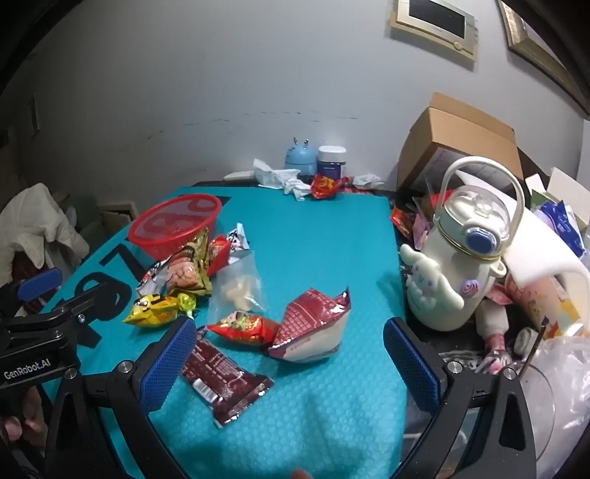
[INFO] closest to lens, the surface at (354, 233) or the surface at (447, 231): the surface at (447, 231)
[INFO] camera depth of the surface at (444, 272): 17.7 centimetres
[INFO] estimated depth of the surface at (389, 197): 48.8 centimetres
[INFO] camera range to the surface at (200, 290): 25.0 centimetres
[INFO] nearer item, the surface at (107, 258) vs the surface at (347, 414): the surface at (347, 414)
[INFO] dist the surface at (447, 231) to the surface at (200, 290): 27.2 centimetres
